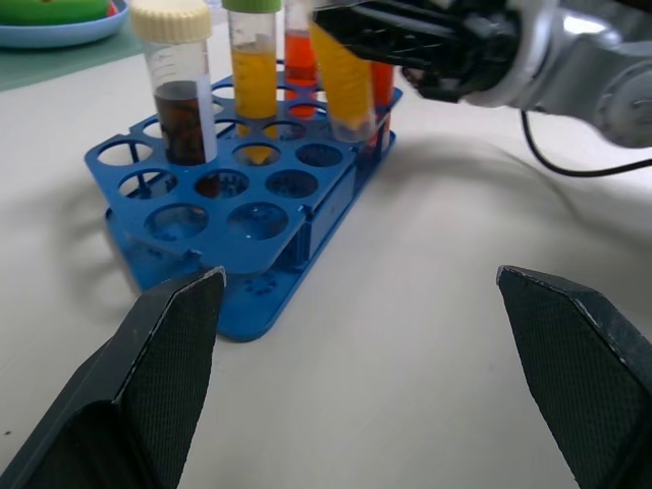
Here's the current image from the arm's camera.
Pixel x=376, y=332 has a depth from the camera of 20 cm.
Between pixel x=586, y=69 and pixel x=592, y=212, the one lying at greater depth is pixel x=592, y=212.
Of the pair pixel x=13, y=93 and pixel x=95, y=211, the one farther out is pixel x=13, y=93.
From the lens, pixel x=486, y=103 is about 25 cm away.
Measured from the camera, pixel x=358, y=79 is 23 cm away.
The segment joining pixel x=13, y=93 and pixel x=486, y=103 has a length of 44 cm.
